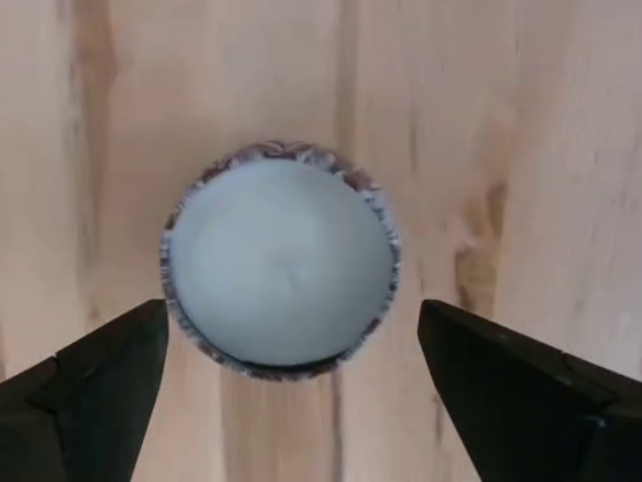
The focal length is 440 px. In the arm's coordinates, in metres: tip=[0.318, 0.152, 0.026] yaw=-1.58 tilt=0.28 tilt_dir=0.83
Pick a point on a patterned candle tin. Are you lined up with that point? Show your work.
Patterned candle tin: at (280, 263)
Where the gripper would land: (305, 309)
Offset right in the image ≈ -0.007 m
Offset up in the image ≈ 0.013 m
Image right, in the arm's axes = (cos(yaw), sin(yaw)) = (cos(-1.58), sin(-1.58)) = (-0.009, -1.000)
Image up, in the arm's axes = (-sin(yaw), cos(yaw)) = (1.000, -0.009)
Move = offset right × image right + offset up × image up = -0.007 × (-0.009, -1.000) + 0.013 × (1.000, -0.009) = (0.013, 0.007) m
New position = tip + move = (0.318, 0.152) + (0.013, 0.007) = (0.331, 0.159) m
Distance to move = √(0.013² + 0.007²) = 0.015 m
Lined up (within 0.02 m)? 0.015 < 0.02, so yes
